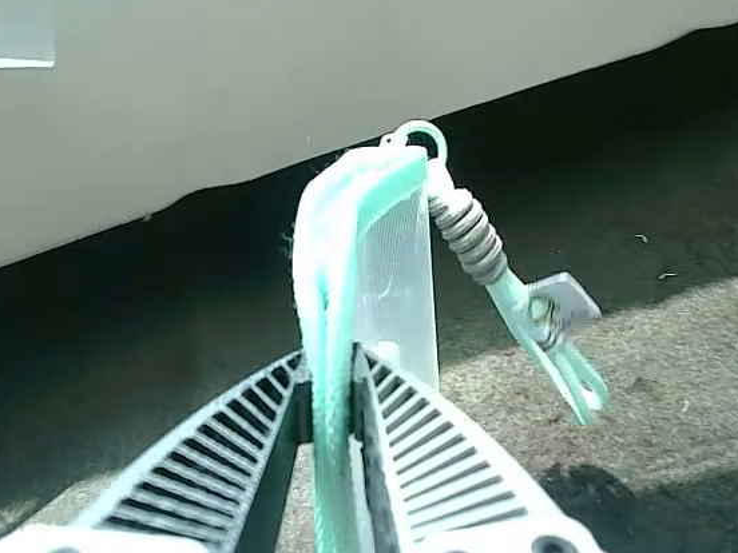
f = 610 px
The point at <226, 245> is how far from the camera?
42.3 centimetres

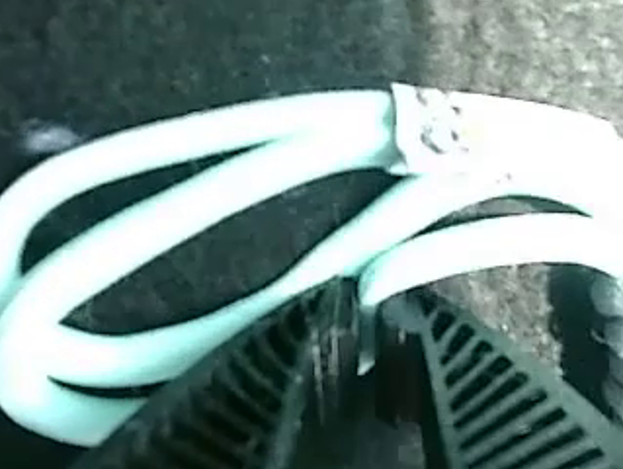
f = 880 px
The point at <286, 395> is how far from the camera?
10.8 centimetres

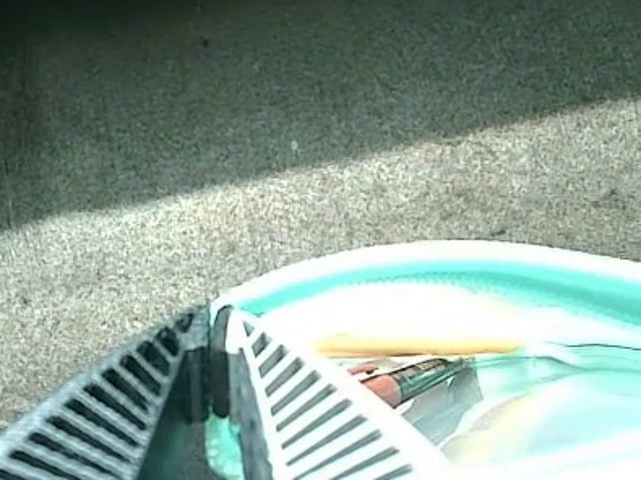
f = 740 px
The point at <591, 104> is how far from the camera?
28.1 centimetres

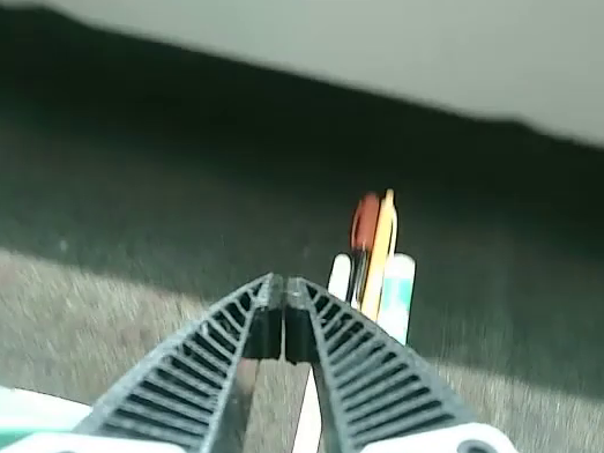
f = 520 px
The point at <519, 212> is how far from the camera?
37.8 centimetres

